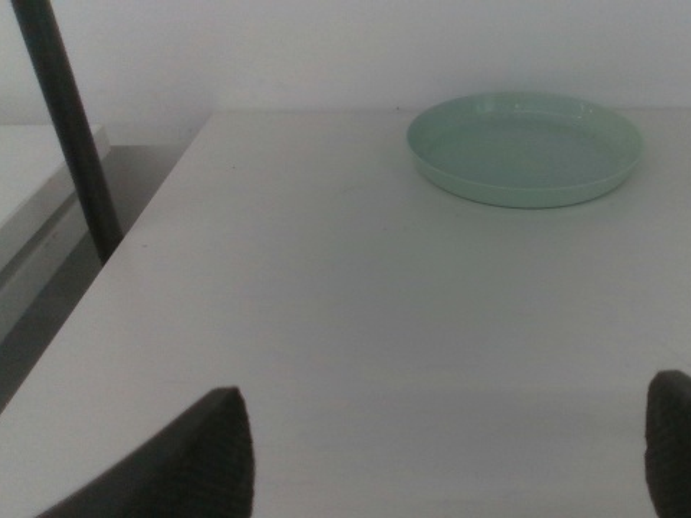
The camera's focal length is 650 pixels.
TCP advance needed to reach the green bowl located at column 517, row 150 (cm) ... 44.0
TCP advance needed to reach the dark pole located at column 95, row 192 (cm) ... 31.4
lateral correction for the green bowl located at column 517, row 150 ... right
